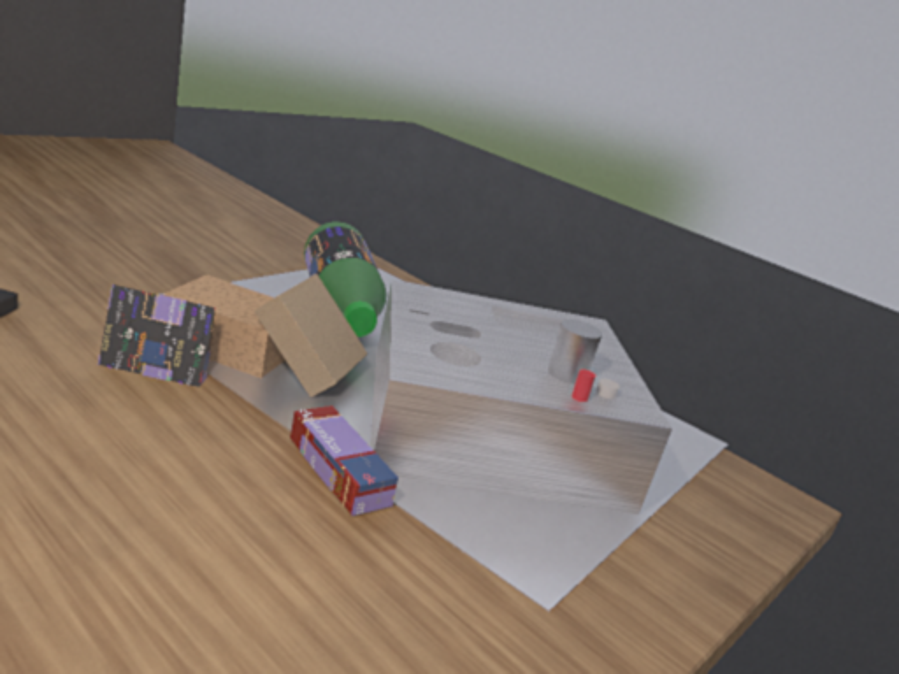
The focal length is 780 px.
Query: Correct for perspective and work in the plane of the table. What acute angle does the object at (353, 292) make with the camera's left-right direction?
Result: 75°.
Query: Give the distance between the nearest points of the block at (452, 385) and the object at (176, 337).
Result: 5.4 inches.
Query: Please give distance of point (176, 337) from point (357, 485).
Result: 8.3 inches.
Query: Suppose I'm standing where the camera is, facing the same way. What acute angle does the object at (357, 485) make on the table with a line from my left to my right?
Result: 54°.
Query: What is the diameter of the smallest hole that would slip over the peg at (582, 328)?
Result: 1.2 inches.
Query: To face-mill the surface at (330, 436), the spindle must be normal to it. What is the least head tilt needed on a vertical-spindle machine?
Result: 1°.
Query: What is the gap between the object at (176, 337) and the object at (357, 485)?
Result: 3.8 inches.
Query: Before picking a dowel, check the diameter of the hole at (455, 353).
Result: 1.6 inches.
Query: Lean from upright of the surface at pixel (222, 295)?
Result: 90°.
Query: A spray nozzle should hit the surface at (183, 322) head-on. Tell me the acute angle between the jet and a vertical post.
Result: 73°.
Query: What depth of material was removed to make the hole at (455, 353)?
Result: 0.3 inches.
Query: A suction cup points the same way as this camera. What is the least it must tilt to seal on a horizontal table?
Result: 67°.
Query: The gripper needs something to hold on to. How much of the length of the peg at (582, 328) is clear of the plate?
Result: 1.6 inches.
